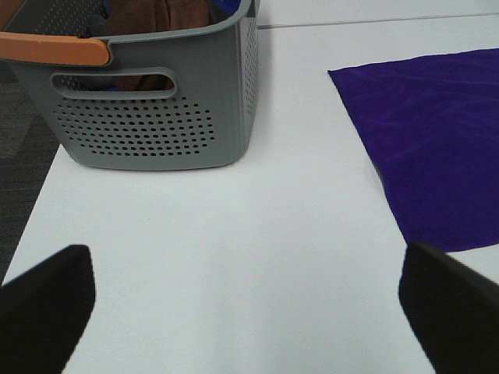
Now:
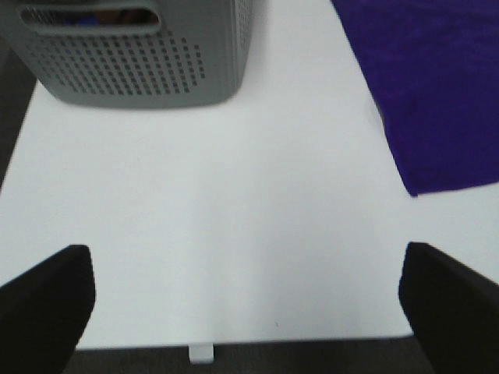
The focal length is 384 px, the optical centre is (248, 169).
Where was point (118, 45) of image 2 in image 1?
[136, 109]
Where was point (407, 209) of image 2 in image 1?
hidden
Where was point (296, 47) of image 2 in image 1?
[299, 116]
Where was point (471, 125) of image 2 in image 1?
[469, 187]
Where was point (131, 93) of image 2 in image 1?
[145, 155]
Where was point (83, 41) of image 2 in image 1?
[105, 105]
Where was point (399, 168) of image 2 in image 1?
[402, 227]
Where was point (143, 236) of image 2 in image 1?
[148, 291]
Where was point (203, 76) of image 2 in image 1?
[212, 139]
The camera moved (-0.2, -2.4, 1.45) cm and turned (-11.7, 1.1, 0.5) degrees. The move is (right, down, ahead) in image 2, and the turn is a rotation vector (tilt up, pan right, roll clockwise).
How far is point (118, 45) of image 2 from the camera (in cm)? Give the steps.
Same point in image 1: (136, 109)
Lens distortion: small
Without the rotation = (136, 109) rotated by (11.7, -1.1, -0.5) degrees = (121, 25)
Disparity in y = 25 − 45 = -20 px
Pixels from centre = 25 − 169 = -144 px
Depth = (focal length × move down − pixels from centre × move ahead) ÷ disparity = (384 × (-2.4) − (-144) × 1.45) ÷ (-20) = (-921.6 − (-208.8)) ÷ (-20) = -712.8 ÷ (-20) = 35.6 cm
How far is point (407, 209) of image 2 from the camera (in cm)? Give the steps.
Same point in image 1: hidden, so can't triangulate
Estimated depth ≈ 37.9 cm
